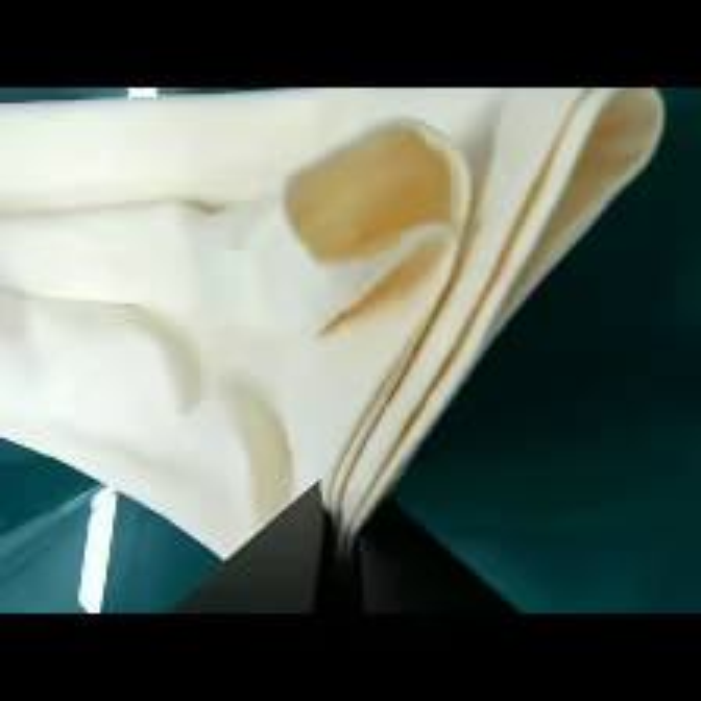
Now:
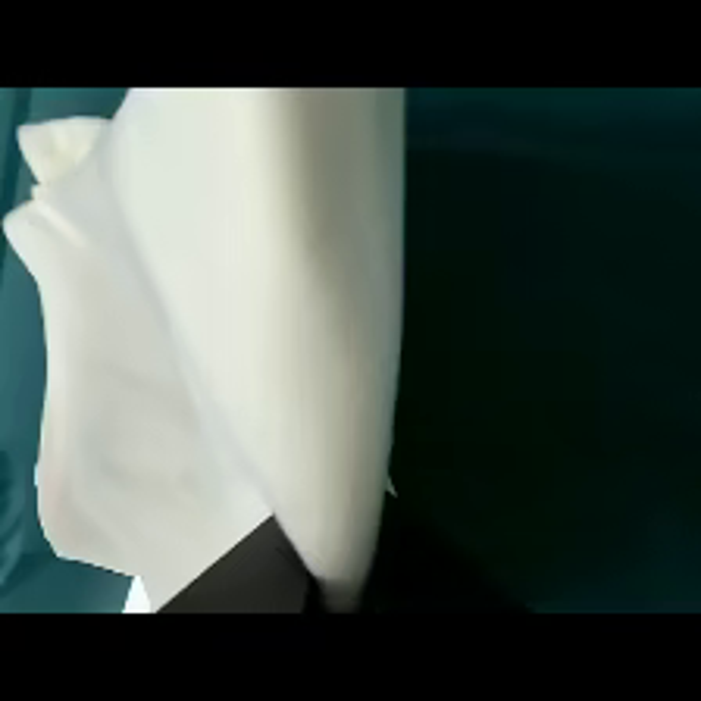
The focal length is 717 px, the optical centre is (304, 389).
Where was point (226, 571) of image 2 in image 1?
on the gripper
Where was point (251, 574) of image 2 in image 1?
on the gripper
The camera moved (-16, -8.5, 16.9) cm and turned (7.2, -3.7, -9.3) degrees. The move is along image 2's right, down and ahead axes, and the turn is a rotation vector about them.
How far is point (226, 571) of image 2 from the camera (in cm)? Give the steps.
In image 1: it moves with the camera, so can't triangulate
Depth by eye ≈ 14.1 cm
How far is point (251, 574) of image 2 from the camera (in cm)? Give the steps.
In image 1: it moves with the camera, so can't triangulate
Depth by eye ≈ 13.9 cm
